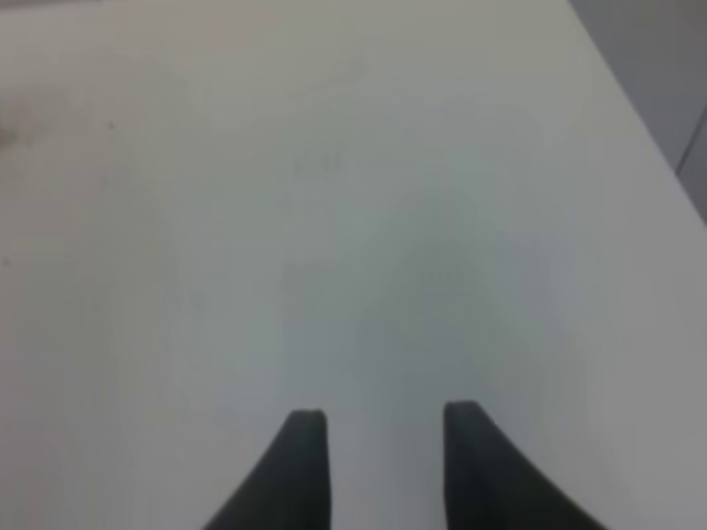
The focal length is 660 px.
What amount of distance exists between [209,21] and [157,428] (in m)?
0.40

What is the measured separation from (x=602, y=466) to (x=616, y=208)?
0.18 m

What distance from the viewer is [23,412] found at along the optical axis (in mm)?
387

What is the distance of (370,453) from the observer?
1.161 feet

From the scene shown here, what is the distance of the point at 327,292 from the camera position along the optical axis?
1.379 feet

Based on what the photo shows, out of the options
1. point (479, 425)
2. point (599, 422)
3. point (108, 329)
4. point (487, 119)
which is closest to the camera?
point (479, 425)

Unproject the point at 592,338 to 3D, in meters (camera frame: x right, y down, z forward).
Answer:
(0.138, 0.039, 0.383)

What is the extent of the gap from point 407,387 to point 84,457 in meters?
0.18

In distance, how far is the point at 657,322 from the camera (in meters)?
0.39

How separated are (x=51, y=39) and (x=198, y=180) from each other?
0.833 ft

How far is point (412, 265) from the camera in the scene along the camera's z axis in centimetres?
42.7

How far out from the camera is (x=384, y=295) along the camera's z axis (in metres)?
0.41

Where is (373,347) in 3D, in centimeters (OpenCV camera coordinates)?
(1.3, 4.6, 39.3)

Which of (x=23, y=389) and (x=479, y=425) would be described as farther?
(x=23, y=389)

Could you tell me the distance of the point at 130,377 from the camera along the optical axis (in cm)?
39.5

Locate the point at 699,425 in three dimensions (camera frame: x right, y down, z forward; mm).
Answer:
(180, 81, 347)

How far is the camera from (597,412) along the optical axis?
0.36 meters

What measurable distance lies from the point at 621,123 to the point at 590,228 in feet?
0.35

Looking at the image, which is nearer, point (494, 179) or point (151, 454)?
point (151, 454)

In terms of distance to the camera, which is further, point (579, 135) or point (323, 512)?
point (579, 135)

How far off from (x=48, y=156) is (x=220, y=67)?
15.9 centimetres

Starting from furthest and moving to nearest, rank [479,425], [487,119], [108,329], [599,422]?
[487,119]
[108,329]
[599,422]
[479,425]

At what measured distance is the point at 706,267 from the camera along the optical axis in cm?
40.7
